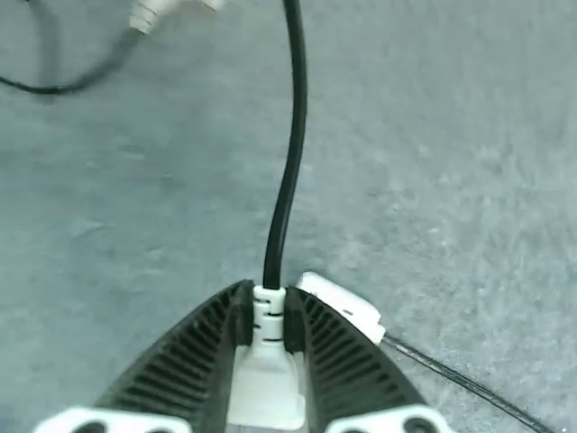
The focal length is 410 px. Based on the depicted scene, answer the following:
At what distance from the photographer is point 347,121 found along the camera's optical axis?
0.25m

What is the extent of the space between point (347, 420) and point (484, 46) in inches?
9.72

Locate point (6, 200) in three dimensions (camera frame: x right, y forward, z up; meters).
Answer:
(-0.194, 0.270, 0.011)

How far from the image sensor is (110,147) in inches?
10.47

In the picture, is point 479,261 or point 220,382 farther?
point 479,261

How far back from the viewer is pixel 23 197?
0.27 m

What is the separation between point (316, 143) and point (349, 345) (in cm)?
17.3

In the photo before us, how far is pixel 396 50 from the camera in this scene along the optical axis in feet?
0.83

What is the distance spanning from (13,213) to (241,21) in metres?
0.20

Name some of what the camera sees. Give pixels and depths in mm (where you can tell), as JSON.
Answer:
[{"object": "white two-prong plug", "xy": [268, 380], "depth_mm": 123}, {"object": "small white block", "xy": [342, 308]}]

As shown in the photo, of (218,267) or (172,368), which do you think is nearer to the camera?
(172,368)

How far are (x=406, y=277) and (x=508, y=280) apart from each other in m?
0.06

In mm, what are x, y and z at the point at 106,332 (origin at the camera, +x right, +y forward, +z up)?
(-121, 258, -73)

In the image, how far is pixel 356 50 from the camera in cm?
25.7

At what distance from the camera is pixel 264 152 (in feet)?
0.84

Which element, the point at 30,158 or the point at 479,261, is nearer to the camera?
the point at 479,261

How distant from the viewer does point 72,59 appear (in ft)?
0.90

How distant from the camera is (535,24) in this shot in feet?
0.81
